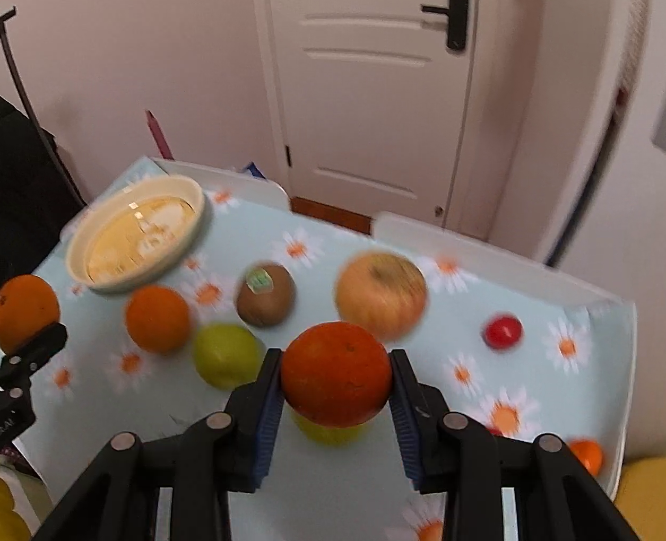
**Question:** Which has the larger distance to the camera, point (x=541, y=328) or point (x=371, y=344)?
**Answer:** Point (x=541, y=328).

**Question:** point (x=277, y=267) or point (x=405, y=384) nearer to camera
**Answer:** Point (x=405, y=384).

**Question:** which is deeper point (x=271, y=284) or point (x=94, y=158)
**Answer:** Point (x=94, y=158).

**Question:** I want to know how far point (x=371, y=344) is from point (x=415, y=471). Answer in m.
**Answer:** 0.047m.

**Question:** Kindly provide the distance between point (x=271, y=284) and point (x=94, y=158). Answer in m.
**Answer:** 0.822m.

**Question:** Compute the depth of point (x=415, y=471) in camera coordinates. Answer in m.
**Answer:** 0.067m.

